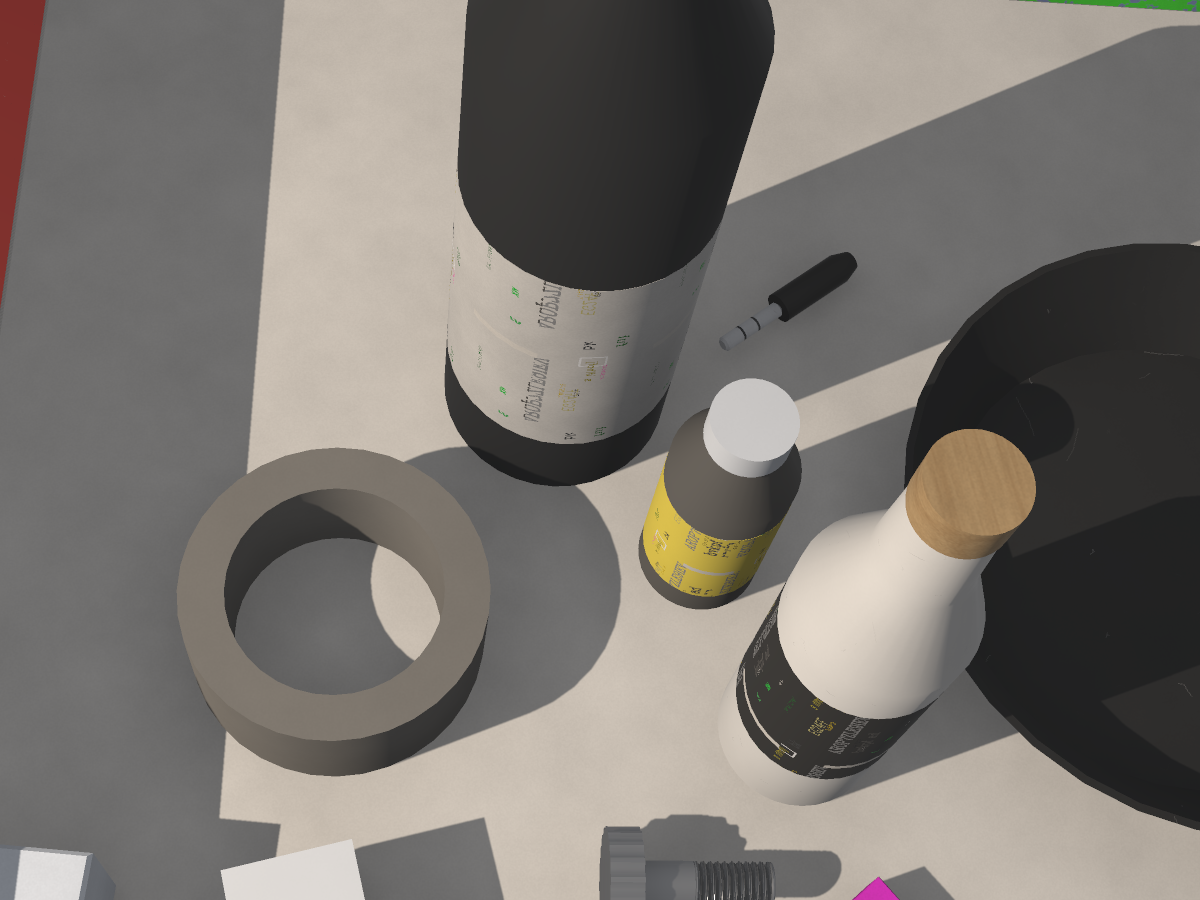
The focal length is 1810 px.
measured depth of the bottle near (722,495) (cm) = 60.6
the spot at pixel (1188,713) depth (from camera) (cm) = 69.0
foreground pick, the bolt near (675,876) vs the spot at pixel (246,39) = bolt near (675,876)
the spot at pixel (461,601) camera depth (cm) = 63.1
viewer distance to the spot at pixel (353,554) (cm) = 68.5
